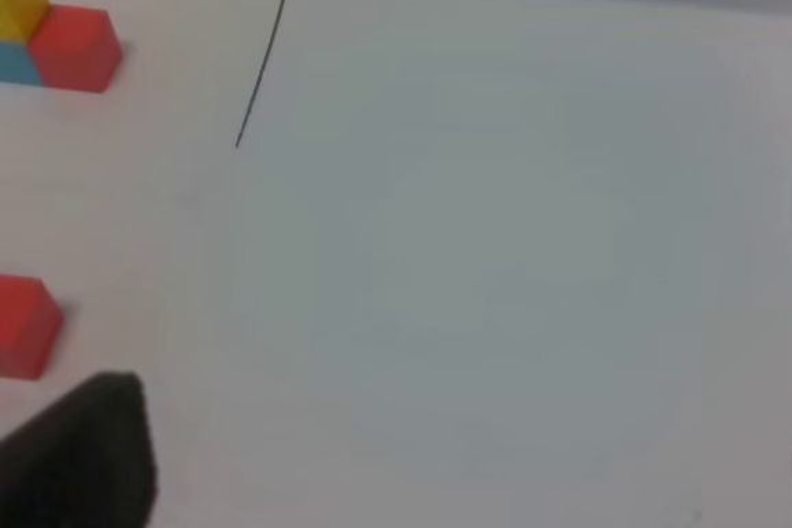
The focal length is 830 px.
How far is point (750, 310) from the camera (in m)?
0.491
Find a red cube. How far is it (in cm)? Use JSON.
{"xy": [19, 325], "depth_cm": 43.4}
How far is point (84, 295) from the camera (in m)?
0.485
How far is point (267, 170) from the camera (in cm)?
54.6
